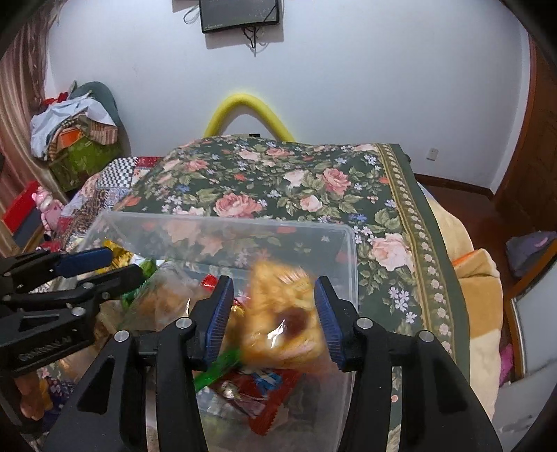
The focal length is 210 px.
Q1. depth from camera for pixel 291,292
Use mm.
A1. 142

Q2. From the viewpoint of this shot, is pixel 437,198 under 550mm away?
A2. no

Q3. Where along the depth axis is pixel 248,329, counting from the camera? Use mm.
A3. 124

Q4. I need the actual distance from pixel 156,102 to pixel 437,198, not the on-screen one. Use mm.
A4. 1977

